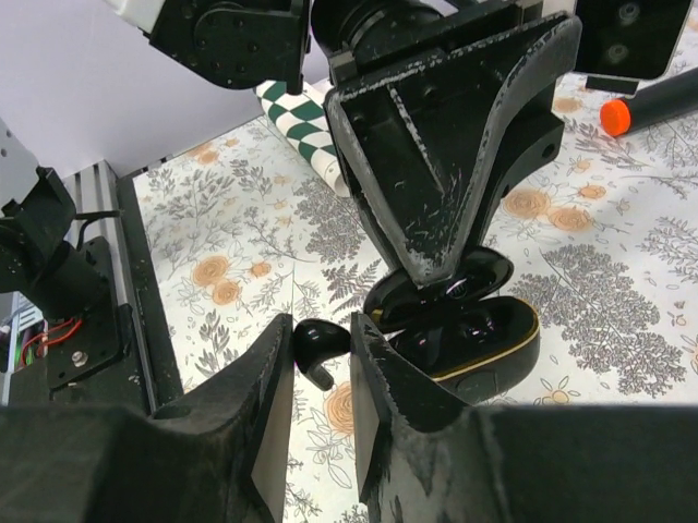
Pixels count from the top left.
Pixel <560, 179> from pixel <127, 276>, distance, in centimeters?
44.4 cm
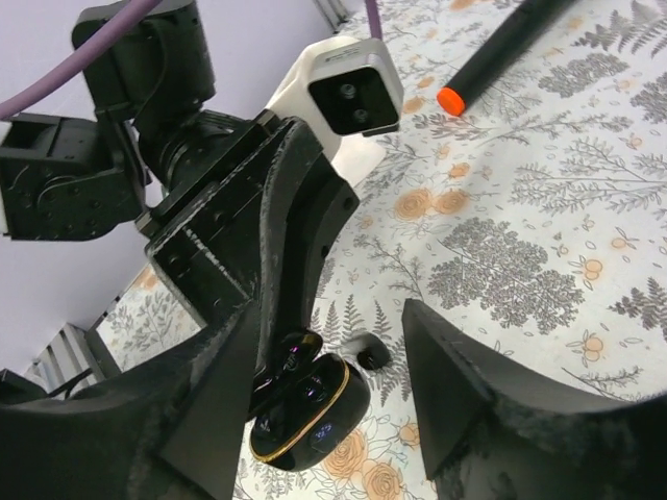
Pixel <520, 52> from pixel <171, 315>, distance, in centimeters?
51.3 cm
